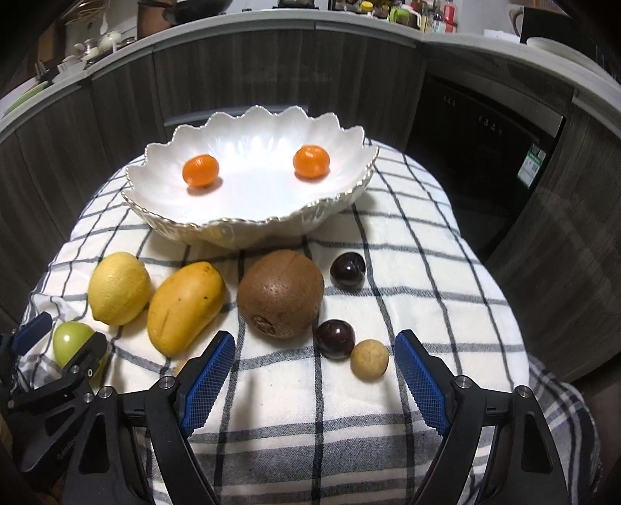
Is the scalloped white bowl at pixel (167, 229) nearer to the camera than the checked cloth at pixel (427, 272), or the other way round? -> the scalloped white bowl
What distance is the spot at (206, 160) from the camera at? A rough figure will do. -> 0.24m
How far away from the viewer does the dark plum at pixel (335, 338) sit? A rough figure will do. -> 0.15m
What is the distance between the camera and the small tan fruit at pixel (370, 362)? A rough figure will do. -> 0.14m
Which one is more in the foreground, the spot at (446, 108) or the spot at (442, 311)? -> the spot at (442, 311)
